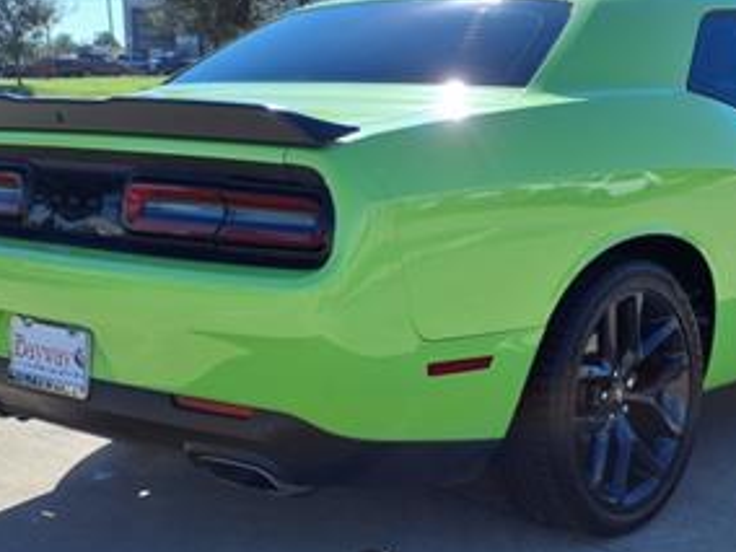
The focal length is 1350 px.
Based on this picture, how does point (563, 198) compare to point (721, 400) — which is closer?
point (563, 198)

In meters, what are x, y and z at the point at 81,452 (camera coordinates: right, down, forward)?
(-0.97, 0.60, 4.63)

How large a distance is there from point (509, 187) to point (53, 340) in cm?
119

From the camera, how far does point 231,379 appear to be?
3.08 metres

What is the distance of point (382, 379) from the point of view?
3.04 metres

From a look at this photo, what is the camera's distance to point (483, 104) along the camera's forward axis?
11.2 feet

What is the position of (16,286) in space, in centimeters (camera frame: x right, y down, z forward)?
(-87, 3, 343)

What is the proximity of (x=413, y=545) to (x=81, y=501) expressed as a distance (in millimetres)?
1075

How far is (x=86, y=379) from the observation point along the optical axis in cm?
333

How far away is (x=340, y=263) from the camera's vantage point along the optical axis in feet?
9.55

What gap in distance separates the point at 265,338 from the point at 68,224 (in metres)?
0.74

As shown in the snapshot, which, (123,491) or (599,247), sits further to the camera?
(123,491)

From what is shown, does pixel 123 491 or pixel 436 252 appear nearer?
pixel 436 252

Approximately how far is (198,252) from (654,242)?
134cm

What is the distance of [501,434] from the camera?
3342mm

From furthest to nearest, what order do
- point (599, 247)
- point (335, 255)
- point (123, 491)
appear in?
point (123, 491) → point (599, 247) → point (335, 255)

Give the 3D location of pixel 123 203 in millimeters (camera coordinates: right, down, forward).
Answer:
(-584, -173, 3286)

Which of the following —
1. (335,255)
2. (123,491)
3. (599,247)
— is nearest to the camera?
(335,255)

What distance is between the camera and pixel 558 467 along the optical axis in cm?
351

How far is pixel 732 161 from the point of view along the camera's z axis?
12.9 feet

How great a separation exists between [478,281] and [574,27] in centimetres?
101

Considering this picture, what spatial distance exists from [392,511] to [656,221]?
1159 mm

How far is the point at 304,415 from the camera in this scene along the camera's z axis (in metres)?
3.04
